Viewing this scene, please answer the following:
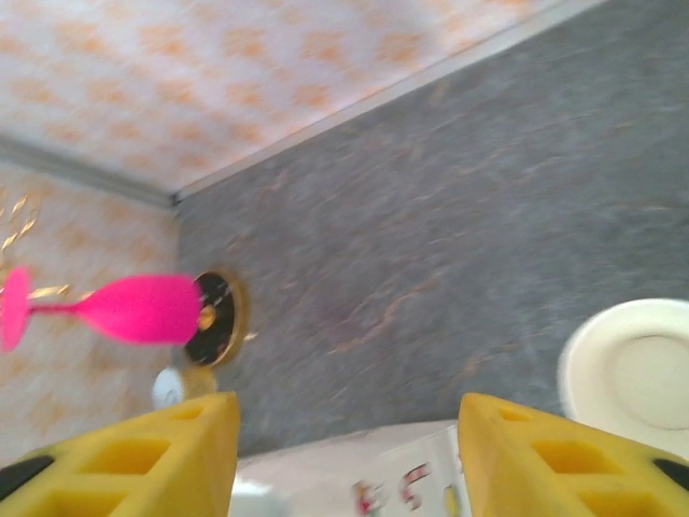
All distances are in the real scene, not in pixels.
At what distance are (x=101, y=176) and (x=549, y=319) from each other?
0.765 metres

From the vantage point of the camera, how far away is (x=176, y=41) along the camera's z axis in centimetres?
49.5

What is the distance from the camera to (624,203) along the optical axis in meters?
0.376

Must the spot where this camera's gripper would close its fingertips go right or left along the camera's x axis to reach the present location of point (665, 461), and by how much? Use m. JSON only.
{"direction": "right", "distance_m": 0.048}

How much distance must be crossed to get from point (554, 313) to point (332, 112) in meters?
0.420

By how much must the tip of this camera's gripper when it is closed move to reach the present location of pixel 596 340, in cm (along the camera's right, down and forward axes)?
(13.0, 1.0, 12.7)

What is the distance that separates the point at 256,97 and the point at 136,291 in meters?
0.321

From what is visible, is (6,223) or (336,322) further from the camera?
(6,223)

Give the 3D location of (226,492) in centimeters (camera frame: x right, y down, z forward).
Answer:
(-2.5, 4.8, 8.5)

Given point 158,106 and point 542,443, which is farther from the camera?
point 158,106

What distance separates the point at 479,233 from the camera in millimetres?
451

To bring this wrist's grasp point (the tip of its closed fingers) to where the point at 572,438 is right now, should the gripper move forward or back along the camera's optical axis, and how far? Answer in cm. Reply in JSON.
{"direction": "back", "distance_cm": 2.3}

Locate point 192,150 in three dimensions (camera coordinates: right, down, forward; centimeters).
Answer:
(-27.0, -18.1, 72.4)

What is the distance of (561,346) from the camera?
0.384 meters

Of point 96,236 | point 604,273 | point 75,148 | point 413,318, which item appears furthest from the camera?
point 96,236

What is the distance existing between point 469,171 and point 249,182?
0.383 meters

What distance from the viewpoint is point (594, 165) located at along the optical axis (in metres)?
0.396

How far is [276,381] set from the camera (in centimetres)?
58.2

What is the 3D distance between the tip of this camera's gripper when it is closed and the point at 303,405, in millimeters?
485

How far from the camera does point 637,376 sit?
289mm

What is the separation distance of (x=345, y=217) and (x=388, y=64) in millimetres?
207

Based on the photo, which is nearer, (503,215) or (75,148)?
(503,215)

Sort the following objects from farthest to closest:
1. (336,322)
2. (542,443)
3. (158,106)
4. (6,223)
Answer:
(6,223), (158,106), (336,322), (542,443)

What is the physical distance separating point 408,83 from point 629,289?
36.1 centimetres

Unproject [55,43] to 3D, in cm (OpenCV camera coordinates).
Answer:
(-34.4, -24.8, 48.9)

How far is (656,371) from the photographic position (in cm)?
28.3

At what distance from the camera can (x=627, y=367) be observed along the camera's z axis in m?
0.293
